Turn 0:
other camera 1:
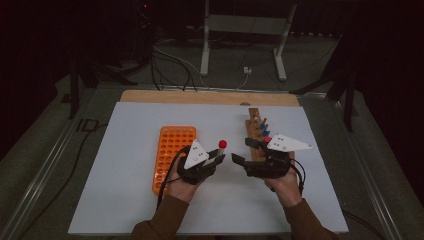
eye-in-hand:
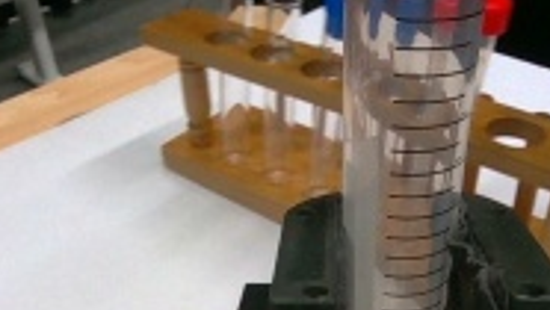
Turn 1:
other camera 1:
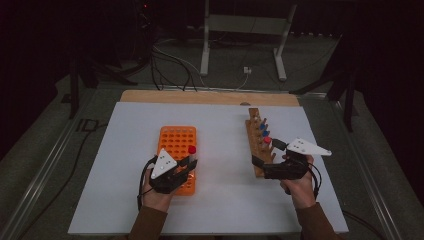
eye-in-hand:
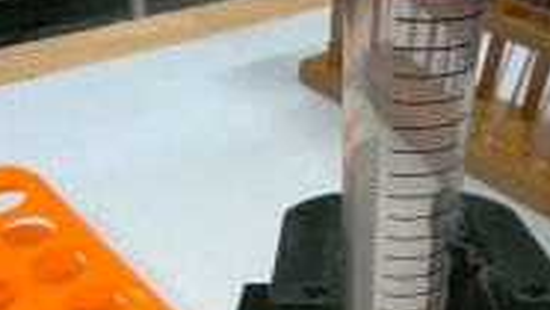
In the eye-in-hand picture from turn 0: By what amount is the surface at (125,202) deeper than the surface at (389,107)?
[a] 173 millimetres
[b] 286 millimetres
[b]
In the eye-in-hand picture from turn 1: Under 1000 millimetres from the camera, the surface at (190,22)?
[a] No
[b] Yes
[b]
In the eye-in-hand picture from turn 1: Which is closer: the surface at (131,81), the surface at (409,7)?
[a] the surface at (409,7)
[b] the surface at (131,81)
[a]
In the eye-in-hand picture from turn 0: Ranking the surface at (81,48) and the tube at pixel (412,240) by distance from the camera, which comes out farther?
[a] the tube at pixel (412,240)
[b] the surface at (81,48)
[b]
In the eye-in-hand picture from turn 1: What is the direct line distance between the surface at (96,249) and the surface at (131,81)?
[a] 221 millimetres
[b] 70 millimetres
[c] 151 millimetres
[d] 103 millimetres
[a]
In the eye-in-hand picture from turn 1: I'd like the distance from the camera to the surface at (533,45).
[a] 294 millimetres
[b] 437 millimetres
[a]
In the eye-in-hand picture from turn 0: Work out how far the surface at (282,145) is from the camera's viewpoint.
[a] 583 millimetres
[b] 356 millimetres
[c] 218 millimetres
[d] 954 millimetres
[b]
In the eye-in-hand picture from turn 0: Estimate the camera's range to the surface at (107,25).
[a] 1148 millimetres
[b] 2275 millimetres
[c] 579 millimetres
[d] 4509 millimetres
[b]
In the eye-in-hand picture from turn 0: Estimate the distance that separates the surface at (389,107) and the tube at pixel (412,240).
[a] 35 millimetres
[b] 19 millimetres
[b]
